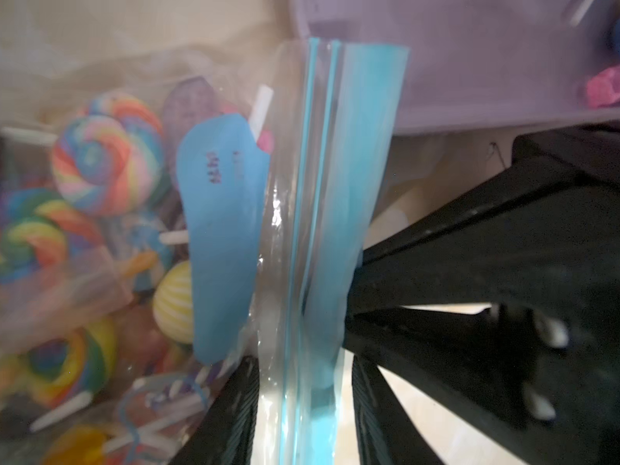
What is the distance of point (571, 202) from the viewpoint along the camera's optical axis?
55 mm

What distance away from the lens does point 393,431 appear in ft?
0.211

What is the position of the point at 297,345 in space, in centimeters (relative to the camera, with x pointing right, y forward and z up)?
(-0.5, 9.1, -3.6)

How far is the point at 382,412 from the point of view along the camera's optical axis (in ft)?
0.228

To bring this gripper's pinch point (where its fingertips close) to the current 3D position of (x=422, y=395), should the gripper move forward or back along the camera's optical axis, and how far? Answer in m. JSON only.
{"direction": "forward", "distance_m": 0.032}

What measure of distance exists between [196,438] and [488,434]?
7.6 centimetres

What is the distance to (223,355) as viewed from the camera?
79mm

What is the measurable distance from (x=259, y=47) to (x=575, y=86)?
12.6 cm

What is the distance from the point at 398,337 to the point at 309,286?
32 mm

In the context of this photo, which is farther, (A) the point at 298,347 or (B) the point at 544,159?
(A) the point at 298,347

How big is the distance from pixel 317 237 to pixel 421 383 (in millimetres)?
52

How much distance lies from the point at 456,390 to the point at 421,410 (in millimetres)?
70

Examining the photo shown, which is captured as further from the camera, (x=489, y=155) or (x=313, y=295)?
(x=489, y=155)

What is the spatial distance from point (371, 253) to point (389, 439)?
4.4cm

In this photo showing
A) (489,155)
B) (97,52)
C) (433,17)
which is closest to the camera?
(97,52)

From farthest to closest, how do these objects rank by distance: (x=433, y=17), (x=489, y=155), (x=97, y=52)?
(x=489, y=155), (x=433, y=17), (x=97, y=52)

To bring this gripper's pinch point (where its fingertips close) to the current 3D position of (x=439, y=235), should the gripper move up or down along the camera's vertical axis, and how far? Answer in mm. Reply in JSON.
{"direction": "up", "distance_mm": 47}

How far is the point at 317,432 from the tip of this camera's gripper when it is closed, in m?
0.022

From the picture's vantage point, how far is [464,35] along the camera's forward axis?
89 millimetres

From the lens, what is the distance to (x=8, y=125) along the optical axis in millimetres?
62

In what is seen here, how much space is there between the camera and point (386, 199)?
0.322 ft

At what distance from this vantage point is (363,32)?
79 mm

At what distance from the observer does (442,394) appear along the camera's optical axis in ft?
0.255

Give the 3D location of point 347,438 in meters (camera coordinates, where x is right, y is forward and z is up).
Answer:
(0.017, 0.121, -0.087)

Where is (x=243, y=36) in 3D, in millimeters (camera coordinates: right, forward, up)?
(-19, 72, 53)

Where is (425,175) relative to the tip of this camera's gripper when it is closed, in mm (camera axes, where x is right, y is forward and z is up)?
(47, 4, 68)

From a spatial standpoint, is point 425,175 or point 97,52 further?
point 425,175
